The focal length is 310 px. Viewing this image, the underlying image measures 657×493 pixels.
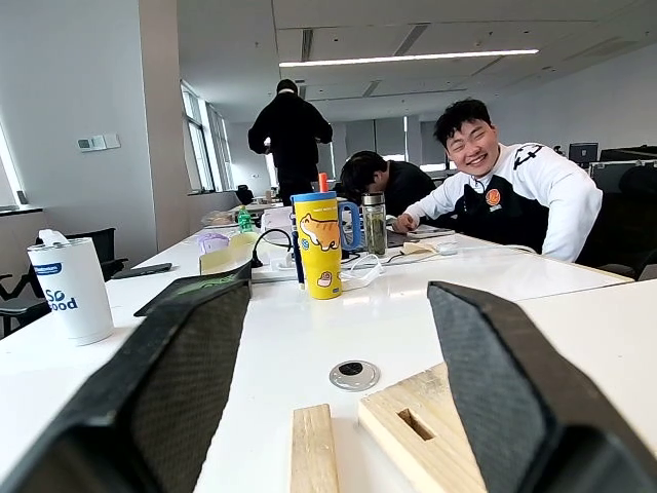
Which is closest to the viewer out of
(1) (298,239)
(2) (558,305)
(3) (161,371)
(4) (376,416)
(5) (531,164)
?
(3) (161,371)

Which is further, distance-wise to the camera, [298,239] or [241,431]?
[298,239]

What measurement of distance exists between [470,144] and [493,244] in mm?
361

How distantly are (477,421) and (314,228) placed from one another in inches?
20.56

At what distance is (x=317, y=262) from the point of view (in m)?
0.595

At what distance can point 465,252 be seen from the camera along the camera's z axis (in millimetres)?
862

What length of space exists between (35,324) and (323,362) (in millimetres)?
641

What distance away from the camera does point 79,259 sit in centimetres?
49.4

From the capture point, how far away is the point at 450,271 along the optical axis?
27.93 inches

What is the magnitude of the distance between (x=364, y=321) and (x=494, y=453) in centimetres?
44.0

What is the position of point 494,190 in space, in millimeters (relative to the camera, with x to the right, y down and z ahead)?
(535, -265, 1049)

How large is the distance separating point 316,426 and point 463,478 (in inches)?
4.53

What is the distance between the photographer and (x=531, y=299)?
1.713 feet

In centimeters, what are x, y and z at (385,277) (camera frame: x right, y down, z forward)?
(11.4, 2.0, 70.8)

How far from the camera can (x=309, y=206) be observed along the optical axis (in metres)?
0.566

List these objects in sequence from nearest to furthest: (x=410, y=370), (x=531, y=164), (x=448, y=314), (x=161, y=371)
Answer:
1. (x=161, y=371)
2. (x=448, y=314)
3. (x=410, y=370)
4. (x=531, y=164)

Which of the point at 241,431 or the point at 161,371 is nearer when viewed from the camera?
the point at 161,371

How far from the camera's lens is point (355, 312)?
53.6 cm

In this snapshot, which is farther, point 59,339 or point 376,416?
point 59,339

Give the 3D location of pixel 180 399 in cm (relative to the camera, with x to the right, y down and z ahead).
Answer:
(-3.1, 2.6, 6.3)

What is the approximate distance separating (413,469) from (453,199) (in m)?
1.180

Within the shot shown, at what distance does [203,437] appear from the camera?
7.2 centimetres

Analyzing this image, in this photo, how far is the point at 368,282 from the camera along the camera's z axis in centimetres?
67.5
